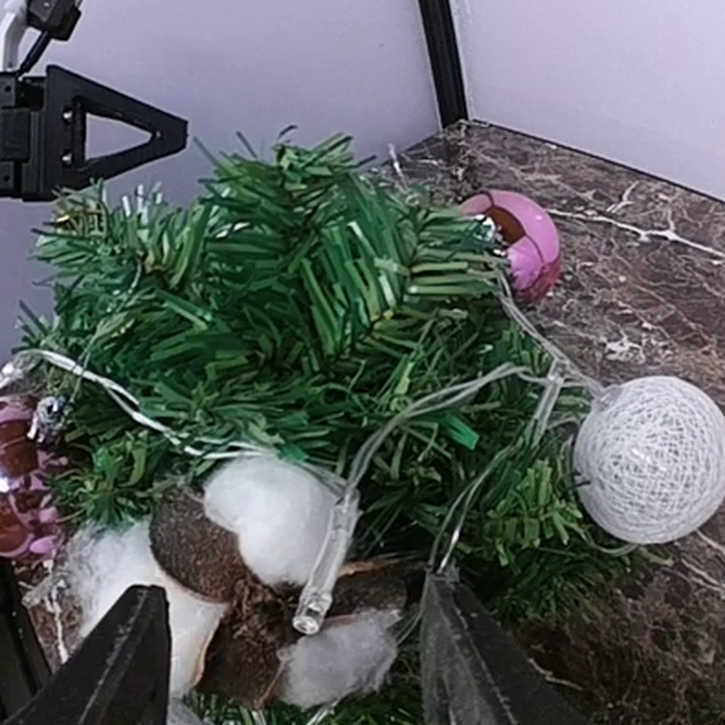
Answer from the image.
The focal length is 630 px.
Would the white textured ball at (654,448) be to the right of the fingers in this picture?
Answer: yes
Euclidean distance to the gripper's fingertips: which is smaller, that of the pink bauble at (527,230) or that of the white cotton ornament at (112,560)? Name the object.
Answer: white cotton ornament
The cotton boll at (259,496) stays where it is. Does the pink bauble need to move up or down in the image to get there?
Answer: down
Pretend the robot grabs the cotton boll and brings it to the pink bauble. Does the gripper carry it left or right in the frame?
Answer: right
